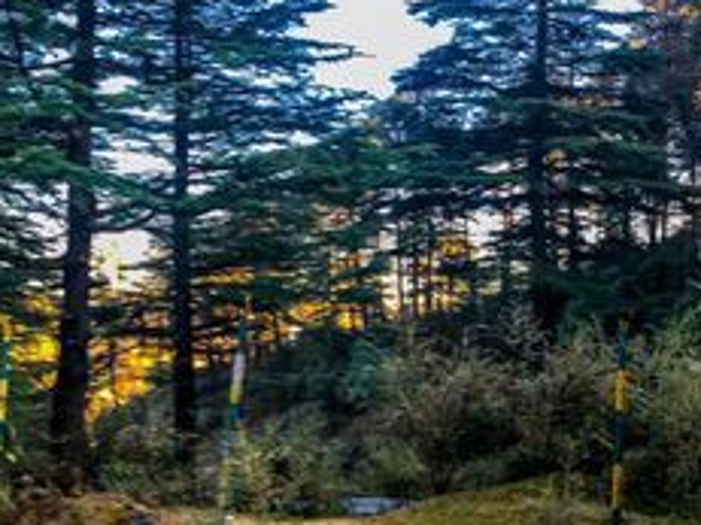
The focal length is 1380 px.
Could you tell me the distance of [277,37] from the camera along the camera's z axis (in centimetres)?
2143

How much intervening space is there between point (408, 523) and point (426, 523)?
0.16 metres

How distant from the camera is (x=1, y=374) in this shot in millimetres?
13150

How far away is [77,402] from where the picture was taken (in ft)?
63.8

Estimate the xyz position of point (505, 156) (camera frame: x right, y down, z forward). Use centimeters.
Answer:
(365, -246, 3173)

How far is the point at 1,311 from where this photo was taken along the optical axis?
20.9m

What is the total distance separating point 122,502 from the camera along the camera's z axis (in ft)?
37.2

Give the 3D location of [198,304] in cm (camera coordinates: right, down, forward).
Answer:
(-239, 68, 2225)

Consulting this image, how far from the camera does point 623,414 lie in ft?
37.8

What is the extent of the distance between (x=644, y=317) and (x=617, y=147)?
12.9 feet

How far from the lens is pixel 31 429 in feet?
63.1

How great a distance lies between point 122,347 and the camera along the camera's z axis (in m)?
25.2

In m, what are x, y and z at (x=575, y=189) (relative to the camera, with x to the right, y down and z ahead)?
(5.22, -1.68, 31.46)

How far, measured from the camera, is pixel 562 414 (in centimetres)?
1326
